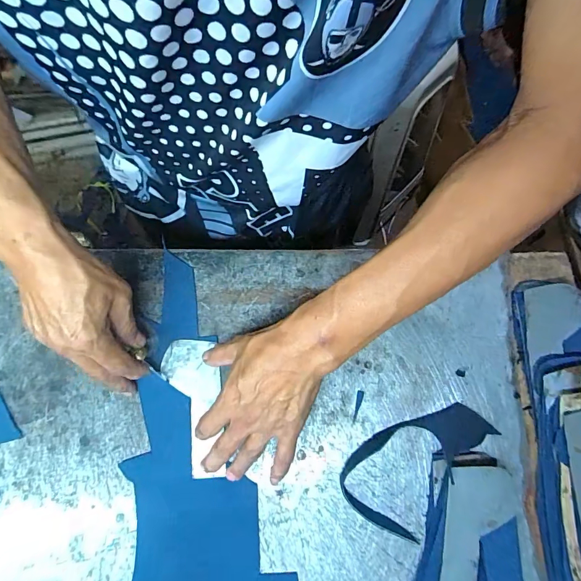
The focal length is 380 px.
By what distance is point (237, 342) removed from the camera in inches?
13.46

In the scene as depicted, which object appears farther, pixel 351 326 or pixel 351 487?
pixel 351 487

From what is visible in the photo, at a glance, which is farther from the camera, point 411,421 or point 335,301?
point 411,421

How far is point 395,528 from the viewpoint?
1.191 feet

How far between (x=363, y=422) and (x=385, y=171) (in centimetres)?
30.7

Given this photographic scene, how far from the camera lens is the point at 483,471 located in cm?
36.1

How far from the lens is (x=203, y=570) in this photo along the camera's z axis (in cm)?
35.5

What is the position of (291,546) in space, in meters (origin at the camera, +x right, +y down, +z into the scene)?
(0.001, 0.242, 0.360)

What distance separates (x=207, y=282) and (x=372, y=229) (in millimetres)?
231

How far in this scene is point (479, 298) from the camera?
410 millimetres

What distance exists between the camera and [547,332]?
1.281 feet

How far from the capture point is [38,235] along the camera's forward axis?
11.26 inches

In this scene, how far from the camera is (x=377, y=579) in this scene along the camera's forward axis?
353mm

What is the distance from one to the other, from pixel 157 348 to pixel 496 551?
37.3 cm

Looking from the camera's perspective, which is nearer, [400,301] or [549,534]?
[400,301]

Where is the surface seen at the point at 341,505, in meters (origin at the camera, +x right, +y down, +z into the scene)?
(0.049, 0.207, 0.367)

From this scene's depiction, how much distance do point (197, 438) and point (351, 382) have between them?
0.163 m

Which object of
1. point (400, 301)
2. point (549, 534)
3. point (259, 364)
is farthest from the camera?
point (549, 534)

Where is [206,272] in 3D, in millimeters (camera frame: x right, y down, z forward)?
(-92, -20, 417)

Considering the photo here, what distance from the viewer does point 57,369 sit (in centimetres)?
39.2

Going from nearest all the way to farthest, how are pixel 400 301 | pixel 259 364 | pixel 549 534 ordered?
1. pixel 400 301
2. pixel 259 364
3. pixel 549 534

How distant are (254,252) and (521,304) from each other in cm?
29.2

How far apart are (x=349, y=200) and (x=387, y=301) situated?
277 mm
